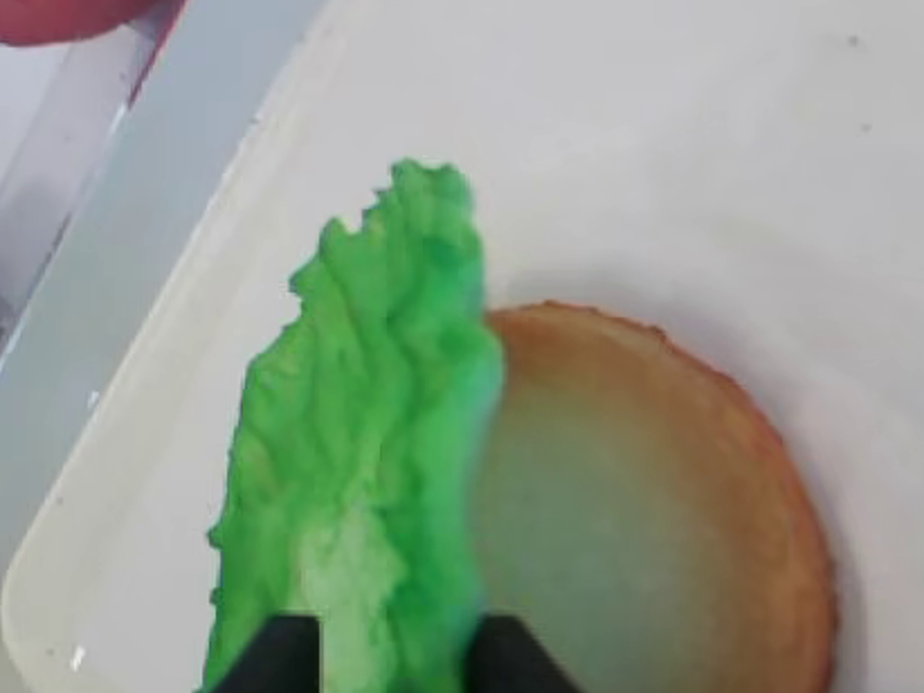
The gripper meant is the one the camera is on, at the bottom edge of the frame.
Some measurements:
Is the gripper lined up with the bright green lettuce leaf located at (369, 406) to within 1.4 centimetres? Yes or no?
no
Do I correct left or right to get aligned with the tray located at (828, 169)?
right
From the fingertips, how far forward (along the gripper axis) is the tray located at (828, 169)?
2.6 inches
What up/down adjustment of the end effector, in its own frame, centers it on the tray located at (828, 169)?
up by 1.9 inches
